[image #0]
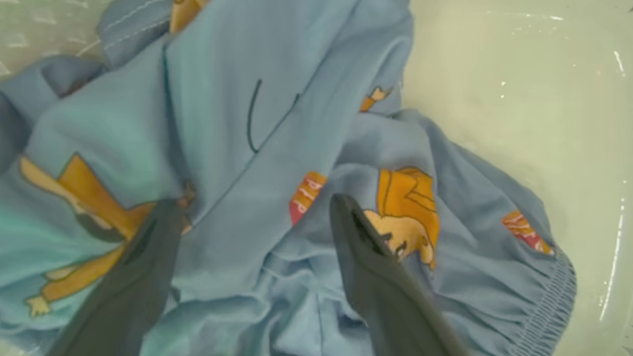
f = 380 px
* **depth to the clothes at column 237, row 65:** 0.090 m
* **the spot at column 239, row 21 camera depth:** 0.088 m
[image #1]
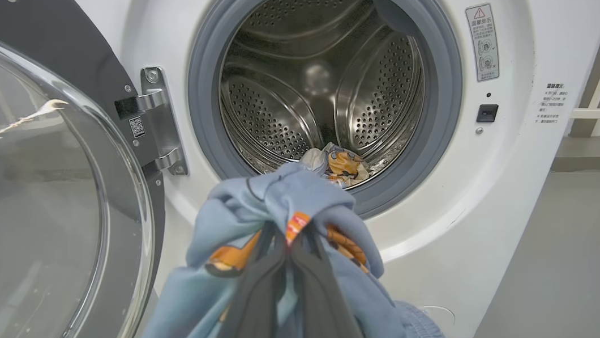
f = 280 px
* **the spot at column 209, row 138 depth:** 0.357 m
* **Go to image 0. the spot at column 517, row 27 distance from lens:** 0.155 m
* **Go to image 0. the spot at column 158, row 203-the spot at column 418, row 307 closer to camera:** The spot at column 418, row 307
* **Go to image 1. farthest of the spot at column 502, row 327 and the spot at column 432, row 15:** The spot at column 502, row 327
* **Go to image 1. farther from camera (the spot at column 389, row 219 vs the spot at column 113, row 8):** The spot at column 389, row 219
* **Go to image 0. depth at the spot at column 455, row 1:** 0.145 m
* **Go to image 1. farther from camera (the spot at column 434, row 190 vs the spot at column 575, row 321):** The spot at column 575, row 321
